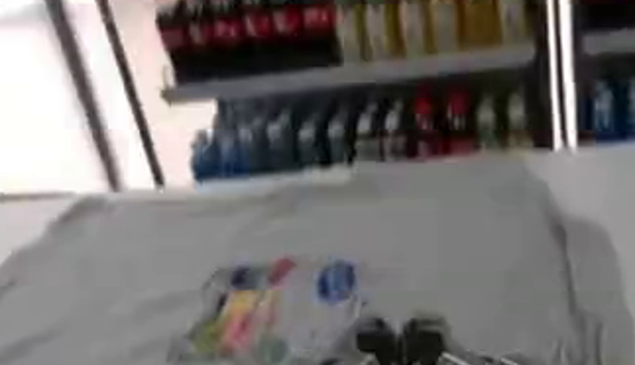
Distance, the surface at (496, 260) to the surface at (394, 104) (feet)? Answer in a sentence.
The surface at (496, 260) and the surface at (394, 104) sit about 3.8 ft from each other.
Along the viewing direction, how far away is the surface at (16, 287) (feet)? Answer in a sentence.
The camera is separated from the surface at (16, 287) by 2.2 ft.
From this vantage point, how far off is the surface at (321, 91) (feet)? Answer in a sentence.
The surface at (321, 91) appears at a camera distance of 5.8 ft.
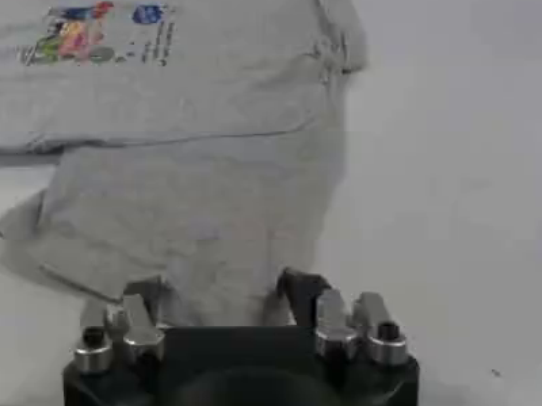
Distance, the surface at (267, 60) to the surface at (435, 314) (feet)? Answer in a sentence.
The surface at (267, 60) and the surface at (435, 314) sit about 0.9 ft from each other.
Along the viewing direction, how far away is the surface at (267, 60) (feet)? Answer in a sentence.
The camera is separated from the surface at (267, 60) by 1.3 ft.
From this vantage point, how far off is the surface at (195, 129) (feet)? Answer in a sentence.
The surface at (195, 129) appears at a camera distance of 1.1 ft.
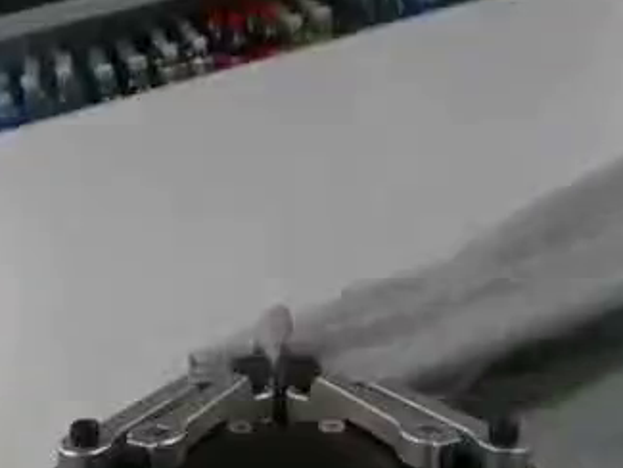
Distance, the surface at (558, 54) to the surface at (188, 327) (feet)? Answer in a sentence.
The surface at (558, 54) and the surface at (188, 327) sit about 1.3 ft from each other.
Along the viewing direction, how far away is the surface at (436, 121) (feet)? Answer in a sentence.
The camera is separated from the surface at (436, 121) by 1.5 ft.
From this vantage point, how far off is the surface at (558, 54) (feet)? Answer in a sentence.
The surface at (558, 54) appears at a camera distance of 1.7 ft.
